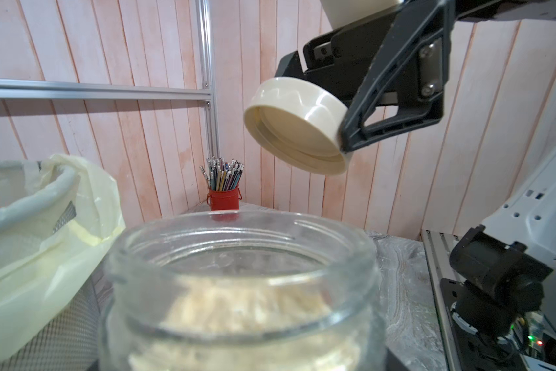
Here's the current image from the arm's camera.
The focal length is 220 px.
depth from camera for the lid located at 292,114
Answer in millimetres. 132 mm.
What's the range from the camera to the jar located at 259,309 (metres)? 0.050 m.
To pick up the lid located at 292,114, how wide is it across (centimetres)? 6.4 cm.
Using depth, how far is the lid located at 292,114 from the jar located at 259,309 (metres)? 0.110 m.
